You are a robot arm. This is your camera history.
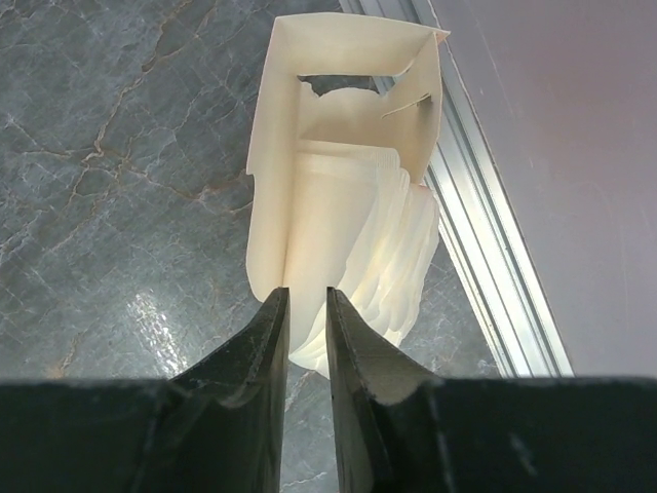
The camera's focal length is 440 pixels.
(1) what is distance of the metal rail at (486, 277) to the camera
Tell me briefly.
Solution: Around 28.8 cm.
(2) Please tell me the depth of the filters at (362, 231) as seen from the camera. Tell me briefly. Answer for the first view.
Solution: About 18.9 cm from the camera.
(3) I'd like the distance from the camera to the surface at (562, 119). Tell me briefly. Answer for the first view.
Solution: 21.9 cm or so.
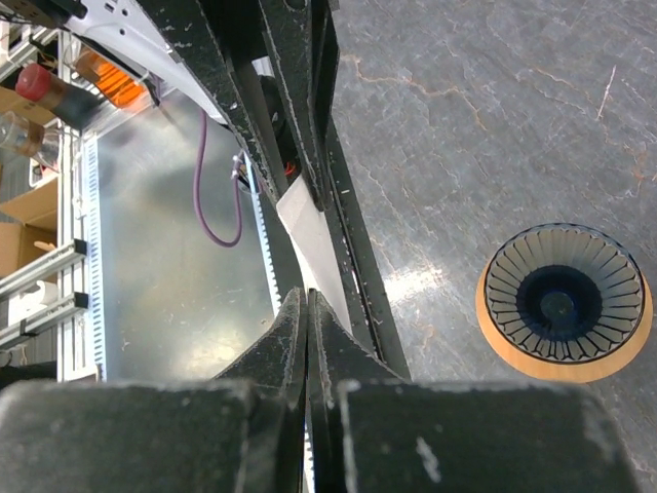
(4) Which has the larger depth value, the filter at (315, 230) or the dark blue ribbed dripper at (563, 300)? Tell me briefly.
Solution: It would be the dark blue ribbed dripper.
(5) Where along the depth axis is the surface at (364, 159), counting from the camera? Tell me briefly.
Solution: It's 61.9 cm away.
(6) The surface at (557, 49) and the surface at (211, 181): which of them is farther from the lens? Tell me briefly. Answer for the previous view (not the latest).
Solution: I'd go with the surface at (211, 181).
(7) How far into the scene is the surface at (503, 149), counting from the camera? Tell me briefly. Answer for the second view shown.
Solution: 53.9 cm, roughly.
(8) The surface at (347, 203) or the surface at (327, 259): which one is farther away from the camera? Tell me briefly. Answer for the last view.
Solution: My answer is the surface at (347, 203).
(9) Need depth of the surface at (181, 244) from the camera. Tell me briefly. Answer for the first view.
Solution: The camera is 27.2 cm from the surface at (181, 244).
